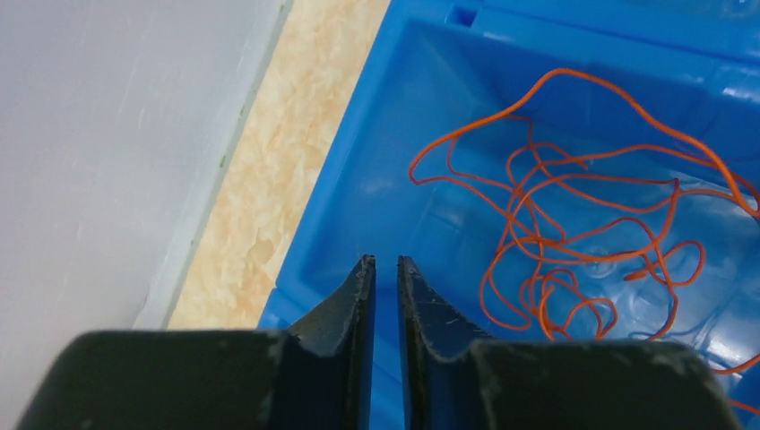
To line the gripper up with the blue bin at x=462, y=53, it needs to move 0.035 m to the right.
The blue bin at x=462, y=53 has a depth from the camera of 0.178 m.
